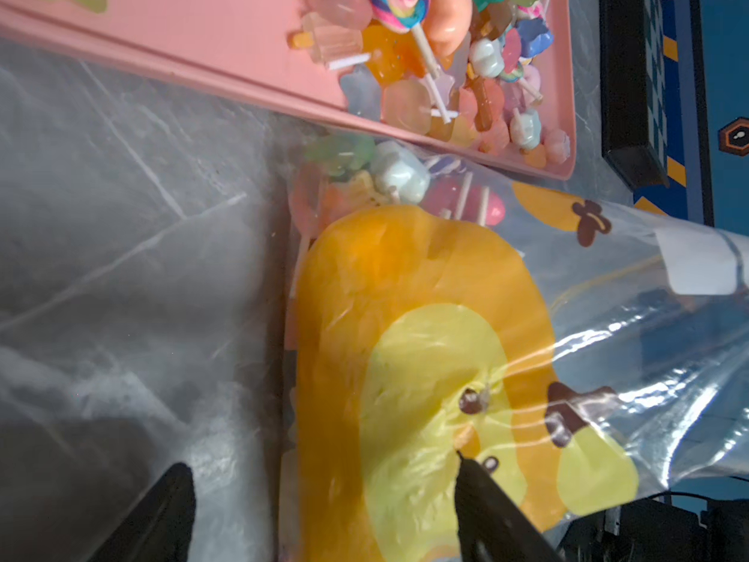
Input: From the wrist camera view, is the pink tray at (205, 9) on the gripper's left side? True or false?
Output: true
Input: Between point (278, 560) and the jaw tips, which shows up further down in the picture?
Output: point (278, 560)
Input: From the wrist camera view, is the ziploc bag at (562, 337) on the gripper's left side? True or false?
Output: false
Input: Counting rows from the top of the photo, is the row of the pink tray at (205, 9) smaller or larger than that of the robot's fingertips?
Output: smaller
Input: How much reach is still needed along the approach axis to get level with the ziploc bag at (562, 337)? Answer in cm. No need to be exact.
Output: ~3 centimeters
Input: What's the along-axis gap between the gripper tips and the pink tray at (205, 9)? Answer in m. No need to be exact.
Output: ~0.07 meters
